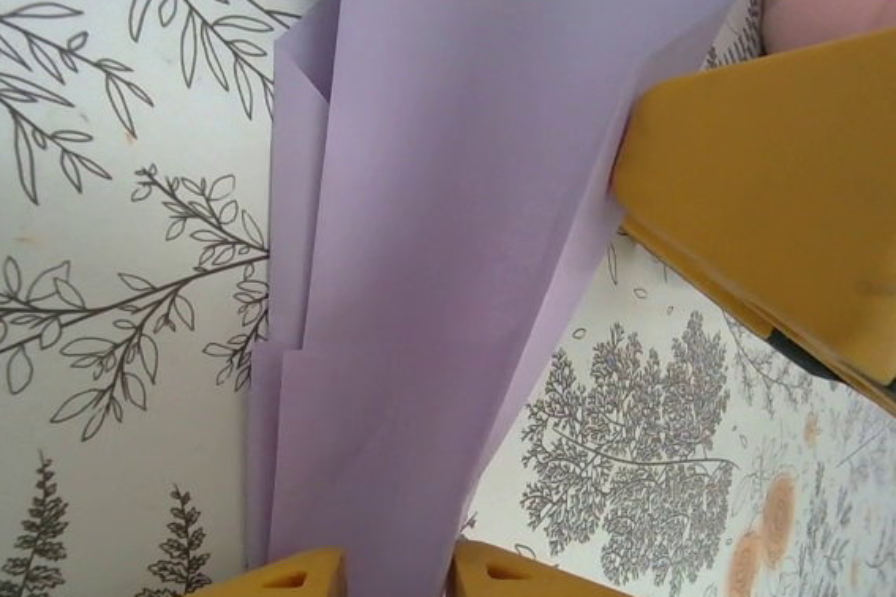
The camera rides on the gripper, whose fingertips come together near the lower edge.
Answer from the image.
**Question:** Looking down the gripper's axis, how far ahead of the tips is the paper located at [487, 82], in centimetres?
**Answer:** 3

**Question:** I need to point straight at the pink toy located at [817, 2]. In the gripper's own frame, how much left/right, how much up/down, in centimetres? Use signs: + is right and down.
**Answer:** 14, -9

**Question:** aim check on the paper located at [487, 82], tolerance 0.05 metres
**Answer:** no

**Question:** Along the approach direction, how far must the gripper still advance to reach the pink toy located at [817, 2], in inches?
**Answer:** 6

